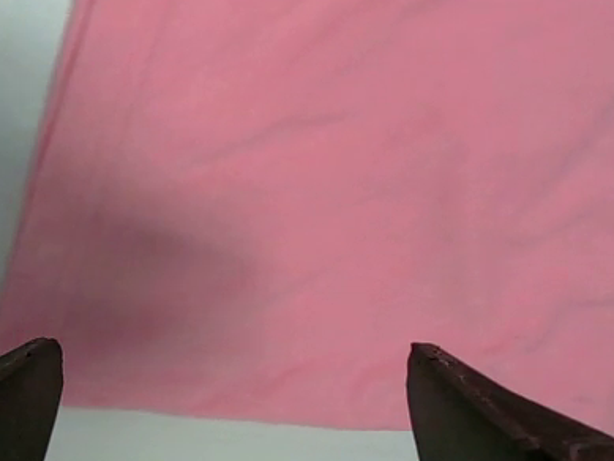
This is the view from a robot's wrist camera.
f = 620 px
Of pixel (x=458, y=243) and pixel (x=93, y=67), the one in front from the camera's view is pixel (x=93, y=67).
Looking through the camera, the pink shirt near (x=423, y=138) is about 25.9 centimetres away.
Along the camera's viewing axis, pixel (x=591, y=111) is 28.7 centimetres out.
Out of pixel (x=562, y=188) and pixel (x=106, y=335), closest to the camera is pixel (x=106, y=335).
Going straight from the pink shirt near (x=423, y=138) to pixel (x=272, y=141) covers 6.5 centimetres.
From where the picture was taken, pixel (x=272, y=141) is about 23.4 centimetres away.
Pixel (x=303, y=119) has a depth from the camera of 23.6 centimetres.
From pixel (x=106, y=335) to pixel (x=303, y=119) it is 11.4 centimetres.
